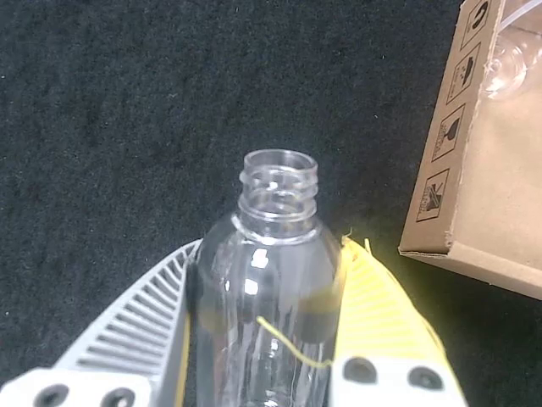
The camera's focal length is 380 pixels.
Prompt: How far back from the bottle @ (273, 289) is the spot at (191, 44) along the optical axis? Round it.
Response: 11 cm

Prompt: How far back from the spot at (445, 203) is the spot at (441, 19) along the optical axis? Round it.
Response: 5 cm

Prompt: What's the distance between the spot at (134, 146) and the bottle @ (273, 289)? Round it.
Response: 13 cm

Prompt: Tell me the distance from the camera to the spot at (134, 146). Round it.
Response: 20 cm

Prompt: Roughly how far is the spot at (239, 110) from the spot at (441, 19) in the actual scene? Round it.
Response: 12 cm

Prompt: Can you tell how far the spot at (533, 382) is from the camera? Round it.
Response: 19 cm

Prompt: Tell me the distance from the viewpoint to the spot at (239, 110). Round it.
Response: 20 cm

Prompt: The spot at (174, 209) is less than 30 cm from camera, true? Write 1 for yes and 0 for no.
Response: 1

